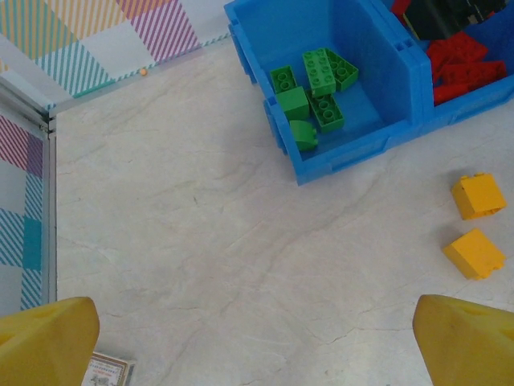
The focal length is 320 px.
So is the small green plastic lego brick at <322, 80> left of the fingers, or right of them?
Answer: right
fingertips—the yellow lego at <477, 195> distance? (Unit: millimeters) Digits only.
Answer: 338
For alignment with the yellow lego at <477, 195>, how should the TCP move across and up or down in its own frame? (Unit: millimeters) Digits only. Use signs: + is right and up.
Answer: (238, -74)
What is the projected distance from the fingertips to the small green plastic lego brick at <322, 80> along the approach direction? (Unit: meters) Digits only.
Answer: 0.362
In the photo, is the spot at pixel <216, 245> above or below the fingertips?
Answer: above
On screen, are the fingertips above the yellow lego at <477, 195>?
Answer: no
